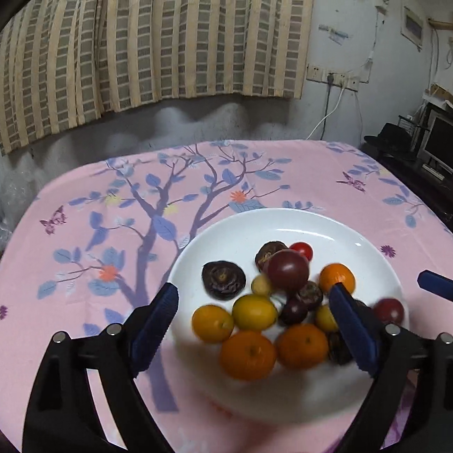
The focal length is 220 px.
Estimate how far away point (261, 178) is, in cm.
39.3
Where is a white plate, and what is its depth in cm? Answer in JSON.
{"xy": [289, 397], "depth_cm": 14.0}
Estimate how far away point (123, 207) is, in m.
0.303
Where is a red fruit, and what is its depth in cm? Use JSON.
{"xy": [390, 310], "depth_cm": 16.5}
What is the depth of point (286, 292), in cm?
18.9
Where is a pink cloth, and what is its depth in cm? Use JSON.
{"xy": [96, 246], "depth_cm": 24.4}
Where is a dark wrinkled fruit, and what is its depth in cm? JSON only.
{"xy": [223, 279], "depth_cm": 20.8}
